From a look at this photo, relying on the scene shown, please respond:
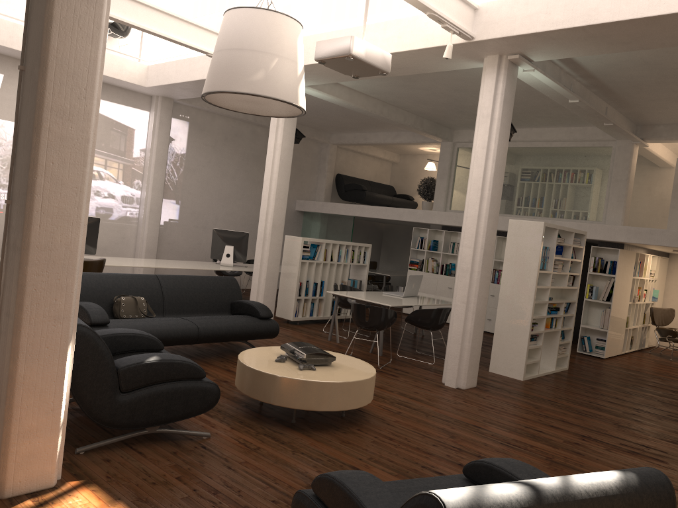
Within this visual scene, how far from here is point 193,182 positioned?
16.4 metres

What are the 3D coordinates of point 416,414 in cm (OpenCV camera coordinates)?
(96, 199, 728)

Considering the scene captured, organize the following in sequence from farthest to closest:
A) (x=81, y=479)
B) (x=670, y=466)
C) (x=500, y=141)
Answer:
(x=500, y=141) > (x=670, y=466) > (x=81, y=479)

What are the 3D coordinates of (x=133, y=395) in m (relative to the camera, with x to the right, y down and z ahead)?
(-1.79, 1.23, 5.12)

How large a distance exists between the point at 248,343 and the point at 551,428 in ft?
15.6

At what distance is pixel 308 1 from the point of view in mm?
12000

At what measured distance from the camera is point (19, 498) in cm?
413

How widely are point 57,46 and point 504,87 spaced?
21.2 ft

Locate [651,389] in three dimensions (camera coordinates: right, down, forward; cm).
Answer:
(561, 243, 1053)

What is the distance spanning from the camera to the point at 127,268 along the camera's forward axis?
49.9 feet

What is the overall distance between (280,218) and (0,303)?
26.3 ft

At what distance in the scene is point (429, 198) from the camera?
58.1 feet

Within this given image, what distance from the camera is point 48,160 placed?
405 centimetres

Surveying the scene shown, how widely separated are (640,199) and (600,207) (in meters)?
3.83

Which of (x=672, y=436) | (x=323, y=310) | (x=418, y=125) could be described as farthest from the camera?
(x=418, y=125)

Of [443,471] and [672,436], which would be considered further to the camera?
[672,436]

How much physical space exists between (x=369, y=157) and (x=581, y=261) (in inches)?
460

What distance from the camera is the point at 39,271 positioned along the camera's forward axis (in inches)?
161

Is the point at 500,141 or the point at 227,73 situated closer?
the point at 227,73

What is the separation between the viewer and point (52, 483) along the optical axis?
4333 mm

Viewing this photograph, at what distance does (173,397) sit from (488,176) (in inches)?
220

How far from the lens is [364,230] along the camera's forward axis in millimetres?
22102
